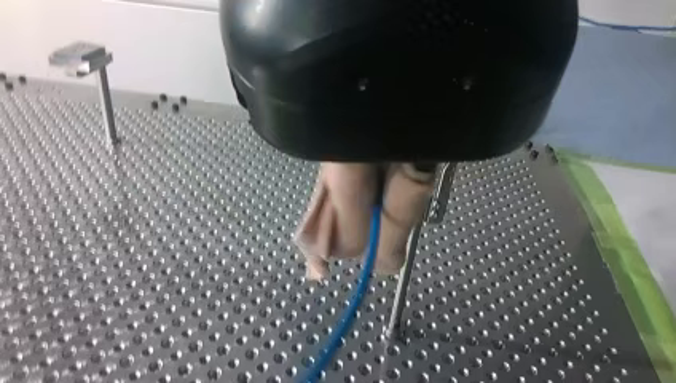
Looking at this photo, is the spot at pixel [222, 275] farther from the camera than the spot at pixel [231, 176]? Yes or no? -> No
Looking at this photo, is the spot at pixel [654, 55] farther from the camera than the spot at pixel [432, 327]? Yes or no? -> Yes
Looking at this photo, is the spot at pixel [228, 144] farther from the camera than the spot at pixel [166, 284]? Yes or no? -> Yes
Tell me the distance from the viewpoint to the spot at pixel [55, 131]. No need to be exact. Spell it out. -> Sixty centimetres
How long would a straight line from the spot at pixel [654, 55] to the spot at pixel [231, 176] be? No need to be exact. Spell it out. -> Ninety centimetres
